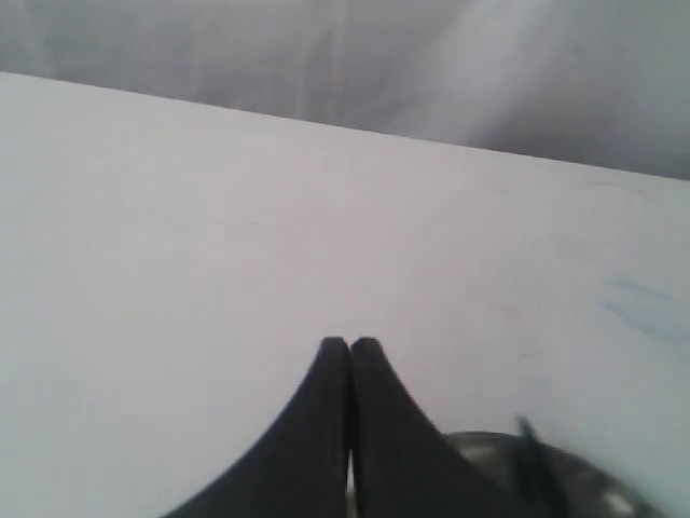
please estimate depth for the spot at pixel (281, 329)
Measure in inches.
15.9 inches.

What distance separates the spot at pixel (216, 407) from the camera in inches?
13.8 inches.

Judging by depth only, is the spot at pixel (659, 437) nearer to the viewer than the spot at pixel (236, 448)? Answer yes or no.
No.

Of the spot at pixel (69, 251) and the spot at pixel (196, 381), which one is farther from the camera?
The spot at pixel (69, 251).

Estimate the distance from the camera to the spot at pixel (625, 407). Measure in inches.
16.2 inches.

